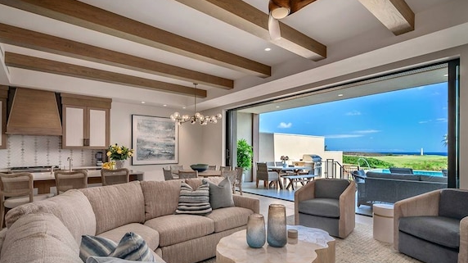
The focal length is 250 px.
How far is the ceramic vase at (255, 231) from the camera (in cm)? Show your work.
Endpoints: (255, 213), (255, 248)
True size ~ 28.2 cm
Size in pixels = 248 - 213 = 35 px
Distance = focal length * true size / size in pixels = 250 * 28.2 / 35 = 201.4 cm
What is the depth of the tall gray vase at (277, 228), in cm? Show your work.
Endpoints: (277, 203), (276, 247)
True size ~ 35.6 cm
Size in pixels = sqrt((277 - 276)**2 + (247 - 203)**2) = 44 px
Distance = focal length * true size / size in pixels = 250 * 35.6 / 44 = 202.3 cm
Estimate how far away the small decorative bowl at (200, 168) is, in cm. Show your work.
Endpoints: (190, 167), (208, 167)
True size ~ 38.7 cm
Size in pixels = 208 - 190 = 18 px
Distance = focal length * true size / size in pixels = 250 * 38.7 / 18 = 537.5 cm
